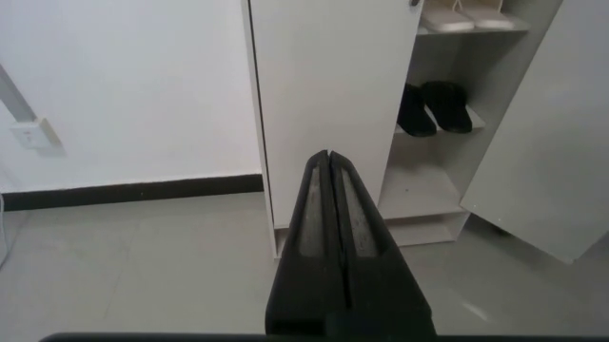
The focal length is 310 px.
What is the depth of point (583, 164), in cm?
52.5
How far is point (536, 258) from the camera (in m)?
0.807
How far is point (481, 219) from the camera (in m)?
0.881
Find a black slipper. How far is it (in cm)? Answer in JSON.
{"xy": [444, 95], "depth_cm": 71.0}
